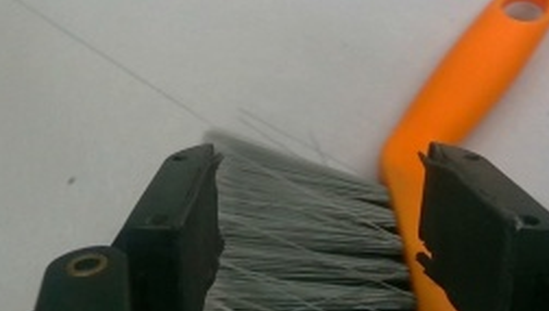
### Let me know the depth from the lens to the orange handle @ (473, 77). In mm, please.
Somewhere near 170 mm.

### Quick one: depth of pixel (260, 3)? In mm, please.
Approximately 209 mm.

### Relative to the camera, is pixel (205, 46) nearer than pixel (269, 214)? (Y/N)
N

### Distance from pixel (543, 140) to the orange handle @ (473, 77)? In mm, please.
I'd say 32 mm.

